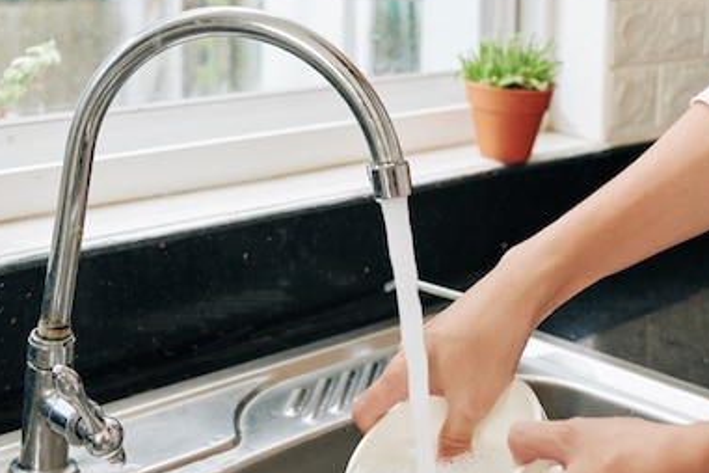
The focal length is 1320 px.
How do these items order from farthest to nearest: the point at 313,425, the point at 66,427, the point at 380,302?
the point at 380,302, the point at 313,425, the point at 66,427

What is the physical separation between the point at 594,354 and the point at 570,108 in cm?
46

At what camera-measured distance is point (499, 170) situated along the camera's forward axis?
1.55 metres

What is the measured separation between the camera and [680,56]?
176 centimetres

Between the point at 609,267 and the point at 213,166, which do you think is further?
the point at 213,166

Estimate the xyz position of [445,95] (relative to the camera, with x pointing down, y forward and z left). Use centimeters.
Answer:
(-19, 175, -12)

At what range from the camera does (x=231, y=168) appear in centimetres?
143

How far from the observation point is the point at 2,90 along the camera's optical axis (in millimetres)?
1395

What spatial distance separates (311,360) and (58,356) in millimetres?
358

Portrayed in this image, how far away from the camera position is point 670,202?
1057 millimetres

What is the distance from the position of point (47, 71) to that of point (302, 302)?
383 millimetres

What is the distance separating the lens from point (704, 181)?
3.49 feet

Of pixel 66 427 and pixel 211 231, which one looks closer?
pixel 66 427

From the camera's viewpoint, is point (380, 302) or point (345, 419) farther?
point (380, 302)

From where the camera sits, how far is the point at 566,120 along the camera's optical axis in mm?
1733

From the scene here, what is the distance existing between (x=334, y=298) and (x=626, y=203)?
436 mm

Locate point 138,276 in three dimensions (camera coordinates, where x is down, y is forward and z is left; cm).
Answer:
(4, 122, 20)

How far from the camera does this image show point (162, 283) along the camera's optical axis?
124 centimetres

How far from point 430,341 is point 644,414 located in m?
0.32

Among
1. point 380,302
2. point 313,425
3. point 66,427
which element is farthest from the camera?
point 380,302

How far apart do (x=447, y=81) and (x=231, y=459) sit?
770 mm

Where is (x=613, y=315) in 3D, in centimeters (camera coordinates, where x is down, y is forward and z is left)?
(9, 151, -30)

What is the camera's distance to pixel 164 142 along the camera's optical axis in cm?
144
